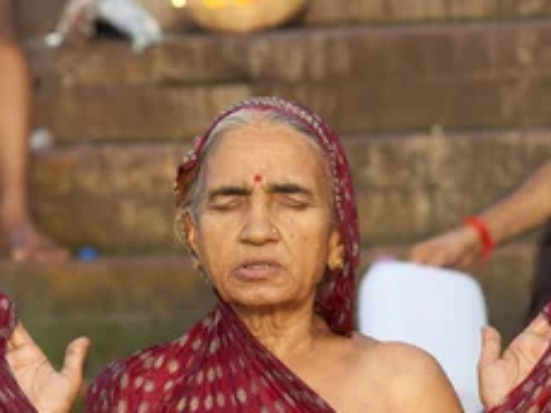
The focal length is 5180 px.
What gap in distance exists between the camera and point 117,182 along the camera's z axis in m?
19.6

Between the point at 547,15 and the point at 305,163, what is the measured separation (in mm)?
12618

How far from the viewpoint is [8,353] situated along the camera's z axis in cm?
923

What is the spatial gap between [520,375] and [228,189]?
60cm

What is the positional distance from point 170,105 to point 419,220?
4.30ft

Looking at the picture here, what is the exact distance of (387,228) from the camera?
773 inches

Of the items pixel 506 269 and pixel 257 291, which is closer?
pixel 257 291

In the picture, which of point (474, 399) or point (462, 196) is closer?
point (474, 399)

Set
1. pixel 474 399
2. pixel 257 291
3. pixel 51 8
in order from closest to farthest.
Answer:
1. pixel 257 291
2. pixel 474 399
3. pixel 51 8

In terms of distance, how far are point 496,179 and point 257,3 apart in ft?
6.04

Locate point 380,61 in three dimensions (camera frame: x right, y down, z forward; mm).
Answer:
(420, -579, 20697)

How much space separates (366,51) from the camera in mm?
20698

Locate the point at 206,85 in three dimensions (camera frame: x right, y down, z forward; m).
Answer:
(-0.28, -0.48, 20.74)

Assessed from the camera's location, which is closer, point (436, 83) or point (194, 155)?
point (194, 155)

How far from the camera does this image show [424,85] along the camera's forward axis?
2065 cm

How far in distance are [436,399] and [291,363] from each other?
0.27m

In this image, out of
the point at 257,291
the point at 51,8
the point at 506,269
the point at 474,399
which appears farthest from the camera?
the point at 51,8

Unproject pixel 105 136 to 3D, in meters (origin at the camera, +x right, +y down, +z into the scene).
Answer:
(-0.68, -0.28, 20.54)

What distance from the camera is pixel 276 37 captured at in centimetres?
2071

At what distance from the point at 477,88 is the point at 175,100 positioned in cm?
122

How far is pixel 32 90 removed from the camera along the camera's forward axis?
66.2ft

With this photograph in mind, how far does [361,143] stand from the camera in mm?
19667

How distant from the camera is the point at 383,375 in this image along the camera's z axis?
9.27m
